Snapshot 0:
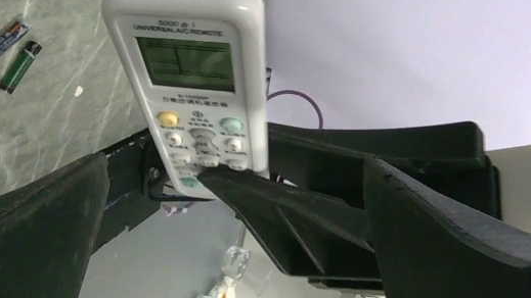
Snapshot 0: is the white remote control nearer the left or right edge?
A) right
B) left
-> B
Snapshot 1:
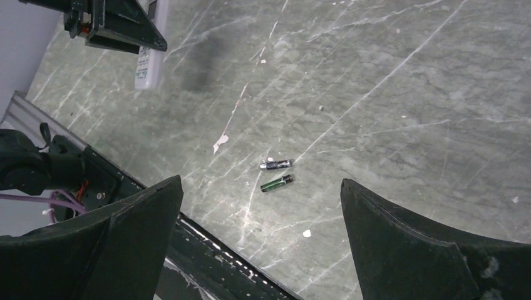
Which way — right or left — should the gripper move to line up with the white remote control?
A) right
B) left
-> B
